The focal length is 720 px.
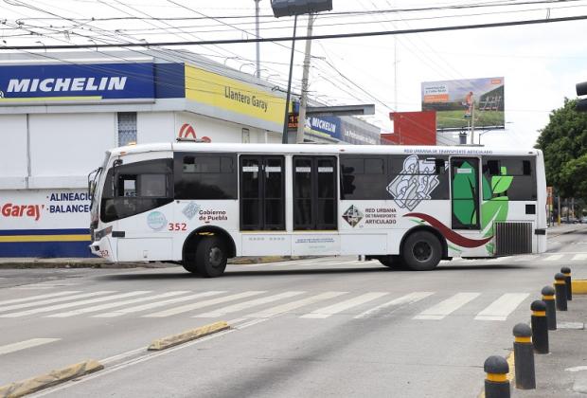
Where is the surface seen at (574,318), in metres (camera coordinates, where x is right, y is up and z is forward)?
(4.19, -1.79, 10.68)

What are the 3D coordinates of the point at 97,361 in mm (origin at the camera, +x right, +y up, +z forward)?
(-2211, -1836, 8102)

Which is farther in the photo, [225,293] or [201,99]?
[201,99]

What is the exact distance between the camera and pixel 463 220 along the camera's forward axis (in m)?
20.3

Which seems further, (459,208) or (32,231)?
(32,231)

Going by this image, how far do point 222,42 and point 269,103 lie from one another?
58.5 feet

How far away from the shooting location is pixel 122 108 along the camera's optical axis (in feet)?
90.9

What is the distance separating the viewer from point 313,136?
40062 mm

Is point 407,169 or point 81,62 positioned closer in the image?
point 407,169

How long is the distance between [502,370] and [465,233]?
15.7 meters

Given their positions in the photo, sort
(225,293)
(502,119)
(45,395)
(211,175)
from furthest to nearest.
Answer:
1. (502,119)
2. (211,175)
3. (225,293)
4. (45,395)

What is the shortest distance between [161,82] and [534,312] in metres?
22.3

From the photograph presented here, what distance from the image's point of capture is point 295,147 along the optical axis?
64.1ft

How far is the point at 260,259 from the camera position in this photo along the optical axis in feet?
92.6

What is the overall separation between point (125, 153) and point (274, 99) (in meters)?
17.9

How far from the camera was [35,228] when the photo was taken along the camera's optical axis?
2791 cm

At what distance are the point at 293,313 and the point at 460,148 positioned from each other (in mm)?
10501

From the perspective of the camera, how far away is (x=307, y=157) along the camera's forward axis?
19625mm

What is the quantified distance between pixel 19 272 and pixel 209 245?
8.24m

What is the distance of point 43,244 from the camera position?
91.7ft

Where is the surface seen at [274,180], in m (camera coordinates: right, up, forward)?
(-0.52, 0.50, 19.31)

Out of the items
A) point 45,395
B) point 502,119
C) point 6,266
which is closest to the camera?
point 45,395

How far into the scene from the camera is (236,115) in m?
31.6
